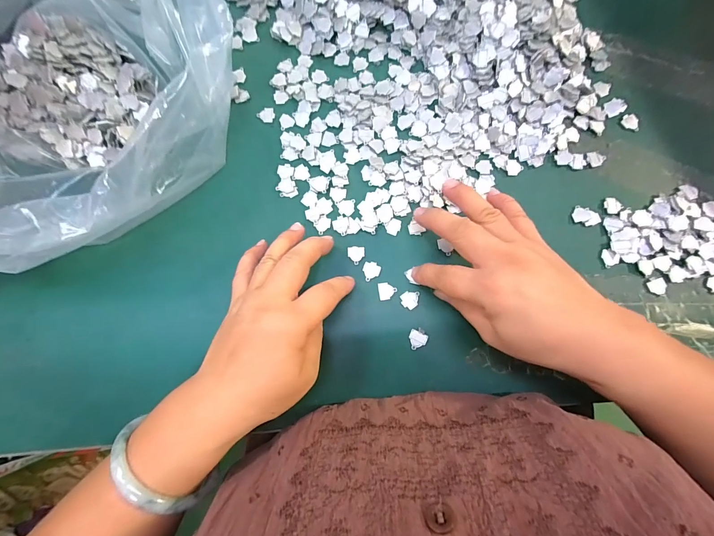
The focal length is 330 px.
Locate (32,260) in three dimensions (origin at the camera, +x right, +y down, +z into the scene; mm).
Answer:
(-219, -5, 219)

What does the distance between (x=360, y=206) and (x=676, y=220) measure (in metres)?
0.265

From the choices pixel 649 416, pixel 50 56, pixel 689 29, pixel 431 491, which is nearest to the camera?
pixel 431 491

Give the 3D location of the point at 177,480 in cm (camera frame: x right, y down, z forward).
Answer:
(-10.5, 12.5, 19.1)

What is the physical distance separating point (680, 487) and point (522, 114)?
27.1 centimetres

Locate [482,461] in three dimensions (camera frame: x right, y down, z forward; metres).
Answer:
(0.064, 0.099, 0.167)

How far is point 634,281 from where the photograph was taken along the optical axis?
26.9cm

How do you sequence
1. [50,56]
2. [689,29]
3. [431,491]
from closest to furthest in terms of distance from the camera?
[431,491] → [50,56] → [689,29]

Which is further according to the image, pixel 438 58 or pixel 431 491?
pixel 438 58

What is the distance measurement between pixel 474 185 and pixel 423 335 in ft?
0.448

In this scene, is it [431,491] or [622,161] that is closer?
[431,491]

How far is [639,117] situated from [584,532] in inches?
13.11

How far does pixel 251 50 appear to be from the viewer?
0.316 metres

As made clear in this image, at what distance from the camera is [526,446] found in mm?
173

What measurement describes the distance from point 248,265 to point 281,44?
8.92 inches

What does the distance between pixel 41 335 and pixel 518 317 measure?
0.367m

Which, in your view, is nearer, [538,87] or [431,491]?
[431,491]

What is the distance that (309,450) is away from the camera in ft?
0.613

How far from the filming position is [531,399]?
0.690 ft

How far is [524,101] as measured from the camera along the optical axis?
28.6cm

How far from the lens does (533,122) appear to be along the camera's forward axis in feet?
0.933

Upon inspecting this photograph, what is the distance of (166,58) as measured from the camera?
266 mm

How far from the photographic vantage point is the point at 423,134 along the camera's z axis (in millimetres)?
291
